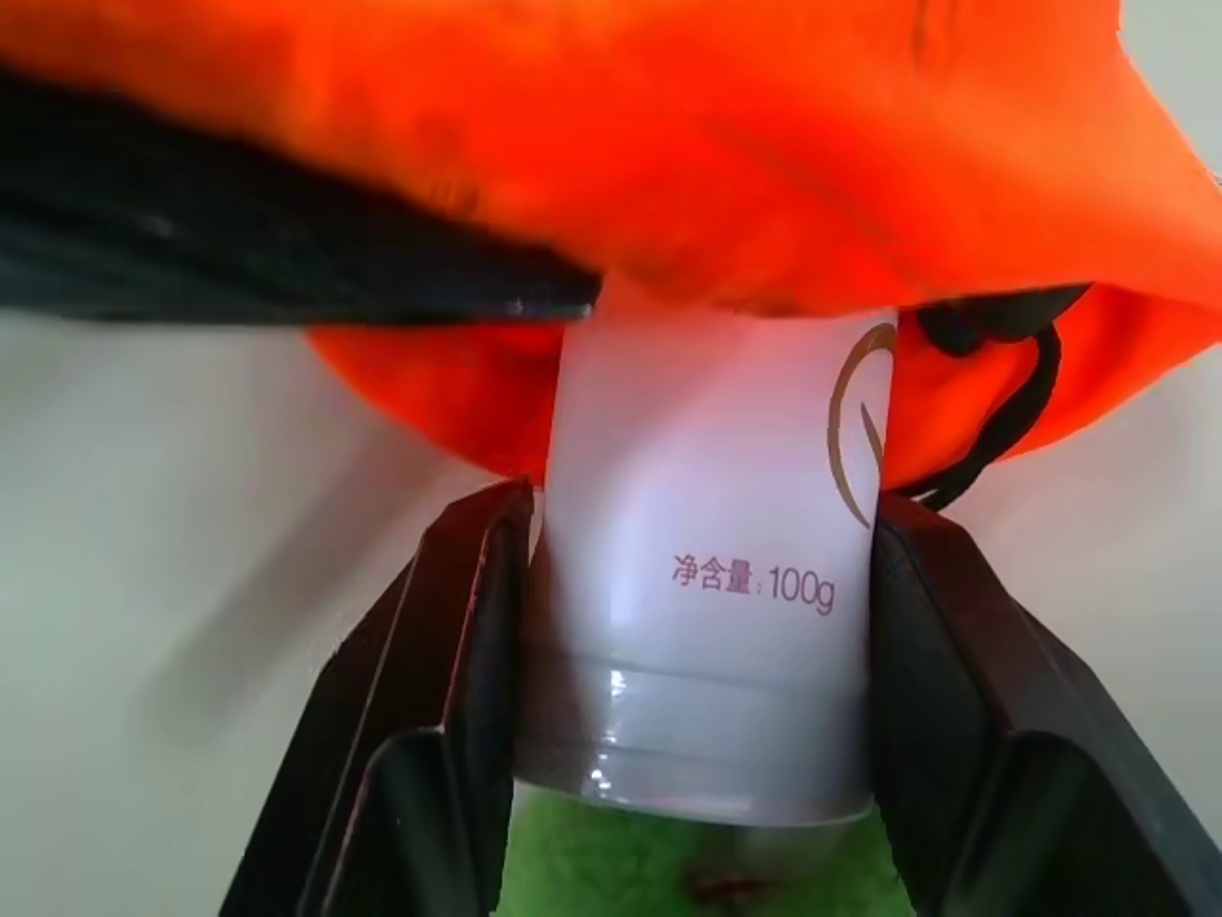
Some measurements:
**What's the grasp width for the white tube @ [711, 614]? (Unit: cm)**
3.5 cm

